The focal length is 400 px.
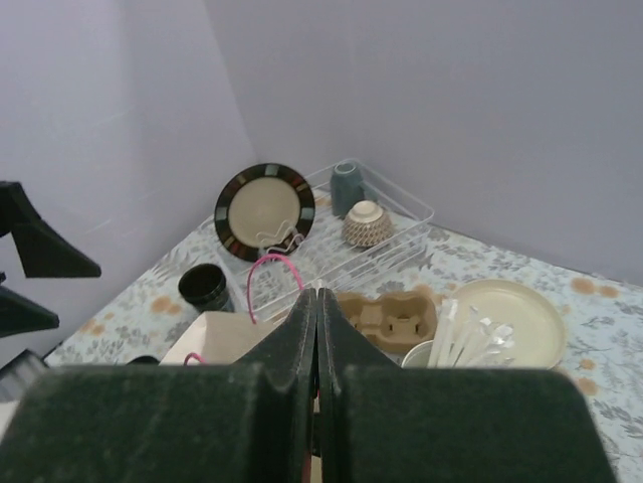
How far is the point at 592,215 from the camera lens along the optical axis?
677 millimetres

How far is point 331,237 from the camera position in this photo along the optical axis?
3.023 ft

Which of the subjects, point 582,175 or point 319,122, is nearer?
point 582,175

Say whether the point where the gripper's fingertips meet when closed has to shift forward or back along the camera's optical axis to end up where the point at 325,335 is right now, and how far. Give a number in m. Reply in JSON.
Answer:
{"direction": "back", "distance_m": 0.052}

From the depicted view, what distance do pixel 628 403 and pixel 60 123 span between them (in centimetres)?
107.1

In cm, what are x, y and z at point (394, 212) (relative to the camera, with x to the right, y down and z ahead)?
(17.3, -7.9, 94.3)

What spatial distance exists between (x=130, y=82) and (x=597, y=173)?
898 mm

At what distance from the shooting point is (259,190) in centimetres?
81.3

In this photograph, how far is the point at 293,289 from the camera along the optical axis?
827 millimetres

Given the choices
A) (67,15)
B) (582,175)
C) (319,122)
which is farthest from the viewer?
(319,122)

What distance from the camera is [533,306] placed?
699 millimetres

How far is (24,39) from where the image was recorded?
0.663 metres

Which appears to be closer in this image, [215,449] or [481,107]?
[215,449]

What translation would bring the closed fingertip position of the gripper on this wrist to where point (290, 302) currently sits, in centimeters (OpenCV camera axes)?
(-6.2, 9.6, 66.2)

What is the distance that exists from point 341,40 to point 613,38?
44.3 cm

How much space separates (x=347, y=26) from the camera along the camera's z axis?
735mm

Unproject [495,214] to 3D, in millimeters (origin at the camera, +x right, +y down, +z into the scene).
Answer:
(352, -63, 795)

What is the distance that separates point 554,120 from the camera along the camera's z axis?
61.7cm

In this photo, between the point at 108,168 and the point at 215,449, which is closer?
the point at 215,449

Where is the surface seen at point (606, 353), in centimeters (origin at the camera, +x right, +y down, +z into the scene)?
(46.1, 17.4, 63.2)

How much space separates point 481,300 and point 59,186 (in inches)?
33.34

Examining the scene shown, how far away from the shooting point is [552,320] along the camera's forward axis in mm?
670

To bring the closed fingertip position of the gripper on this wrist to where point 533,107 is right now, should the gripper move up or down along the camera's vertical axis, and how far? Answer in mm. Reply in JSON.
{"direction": "up", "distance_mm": 240}

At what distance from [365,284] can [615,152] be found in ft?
1.555

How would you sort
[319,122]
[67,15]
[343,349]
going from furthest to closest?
[319,122], [67,15], [343,349]

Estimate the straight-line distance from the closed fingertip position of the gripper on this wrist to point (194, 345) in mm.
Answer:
375

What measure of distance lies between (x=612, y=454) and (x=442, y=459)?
0.695 metres
